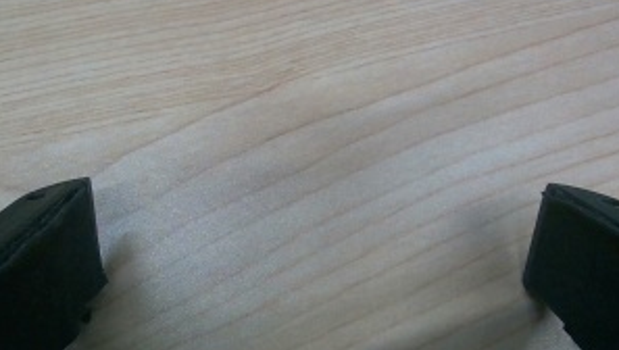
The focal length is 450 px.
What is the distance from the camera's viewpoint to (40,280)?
2.55 inches

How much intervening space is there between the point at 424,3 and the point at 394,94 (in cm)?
3.7

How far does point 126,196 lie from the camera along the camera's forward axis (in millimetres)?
112

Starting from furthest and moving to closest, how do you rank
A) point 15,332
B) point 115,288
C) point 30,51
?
point 30,51 > point 115,288 > point 15,332

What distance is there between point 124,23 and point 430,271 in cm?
11.1

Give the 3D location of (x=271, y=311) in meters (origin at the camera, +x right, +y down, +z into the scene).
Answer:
(-0.009, 0.032, 0.104)

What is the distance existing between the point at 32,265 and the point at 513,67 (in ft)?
0.44

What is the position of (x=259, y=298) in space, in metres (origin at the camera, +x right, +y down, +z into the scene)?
(-0.012, 0.029, 0.105)

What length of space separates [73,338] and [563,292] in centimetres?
8.7

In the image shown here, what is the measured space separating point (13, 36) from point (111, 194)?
2.35 inches

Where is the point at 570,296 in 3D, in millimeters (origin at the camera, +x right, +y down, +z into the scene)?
(45, 21, 82)

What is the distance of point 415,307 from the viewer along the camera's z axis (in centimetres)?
10.8

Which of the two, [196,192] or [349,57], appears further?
[349,57]

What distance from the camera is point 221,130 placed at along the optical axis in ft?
0.40

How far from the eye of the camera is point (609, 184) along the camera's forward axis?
12.7 cm

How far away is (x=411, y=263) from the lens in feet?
0.37

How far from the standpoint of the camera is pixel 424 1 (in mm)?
148

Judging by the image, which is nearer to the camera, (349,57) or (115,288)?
(115,288)

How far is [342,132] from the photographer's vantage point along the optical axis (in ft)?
0.41

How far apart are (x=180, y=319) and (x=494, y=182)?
87mm

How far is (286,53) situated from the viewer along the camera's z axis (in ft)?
0.44

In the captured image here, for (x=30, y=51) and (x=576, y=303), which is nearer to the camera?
(x=576, y=303)

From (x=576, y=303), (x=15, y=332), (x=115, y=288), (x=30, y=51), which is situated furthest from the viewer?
(x=30, y=51)
